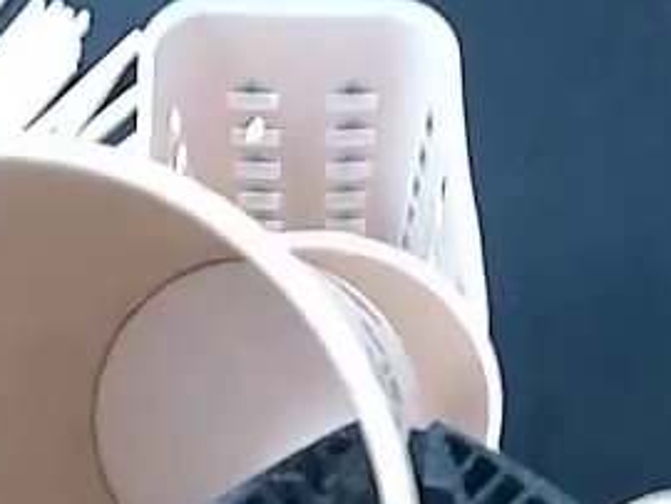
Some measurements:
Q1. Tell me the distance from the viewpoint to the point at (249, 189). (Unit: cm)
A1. Around 33.7 cm.

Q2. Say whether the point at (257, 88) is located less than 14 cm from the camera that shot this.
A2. No.

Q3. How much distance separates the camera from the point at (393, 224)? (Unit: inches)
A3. Around 13.4 in.

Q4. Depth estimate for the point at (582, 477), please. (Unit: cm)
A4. Around 38.3 cm.

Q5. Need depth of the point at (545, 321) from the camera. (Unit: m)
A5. Around 0.411 m.

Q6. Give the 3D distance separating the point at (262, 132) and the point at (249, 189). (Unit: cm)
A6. Around 2.2 cm.

